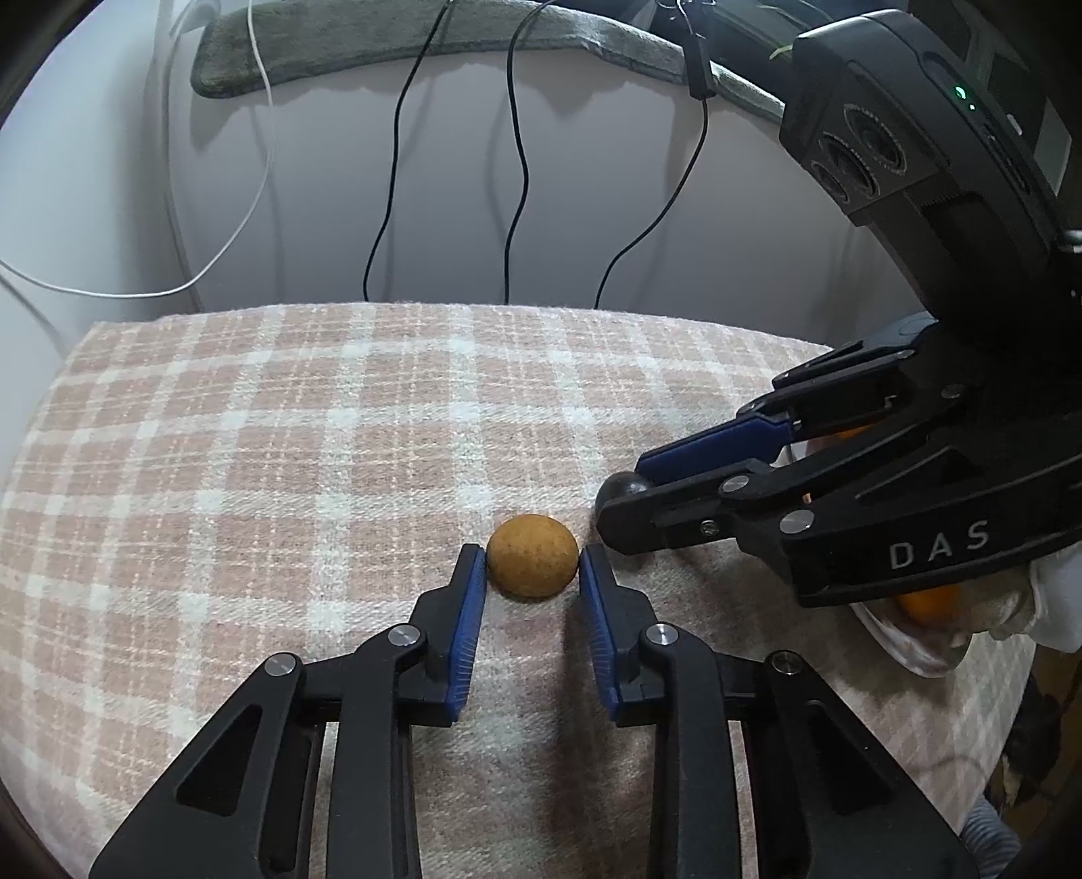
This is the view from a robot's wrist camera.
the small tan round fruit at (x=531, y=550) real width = 26mm
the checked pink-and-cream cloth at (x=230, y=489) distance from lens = 119mm
